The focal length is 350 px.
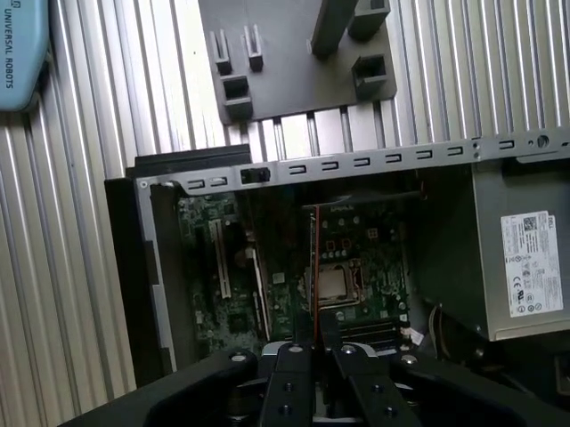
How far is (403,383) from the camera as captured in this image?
10.4cm

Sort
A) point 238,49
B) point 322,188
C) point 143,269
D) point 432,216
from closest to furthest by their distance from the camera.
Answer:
point 143,269 → point 322,188 → point 432,216 → point 238,49

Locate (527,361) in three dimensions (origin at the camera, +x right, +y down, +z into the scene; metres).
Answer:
(0.251, 0.150, 0.361)

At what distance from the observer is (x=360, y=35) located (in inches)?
15.41

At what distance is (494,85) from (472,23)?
77mm

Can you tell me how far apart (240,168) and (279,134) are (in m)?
0.18

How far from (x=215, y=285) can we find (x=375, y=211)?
198mm

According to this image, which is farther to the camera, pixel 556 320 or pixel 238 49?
pixel 238 49

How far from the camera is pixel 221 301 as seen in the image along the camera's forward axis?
0.40 m

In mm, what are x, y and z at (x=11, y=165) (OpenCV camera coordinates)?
(-309, -59, 392)

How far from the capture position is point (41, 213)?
0.40 m

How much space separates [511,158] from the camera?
0.25m

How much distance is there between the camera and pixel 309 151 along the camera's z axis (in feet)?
1.33

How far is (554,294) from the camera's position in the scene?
0.877 ft

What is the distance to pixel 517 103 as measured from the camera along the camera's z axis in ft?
1.36

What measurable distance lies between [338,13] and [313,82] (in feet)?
0.32

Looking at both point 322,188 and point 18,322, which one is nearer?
point 322,188

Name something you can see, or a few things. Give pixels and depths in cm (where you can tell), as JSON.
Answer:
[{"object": "ram", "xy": [316, 268]}, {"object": "power supply", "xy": [525, 258], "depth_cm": 26.5}, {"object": "processor socket", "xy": [334, 283], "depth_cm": 39.8}]
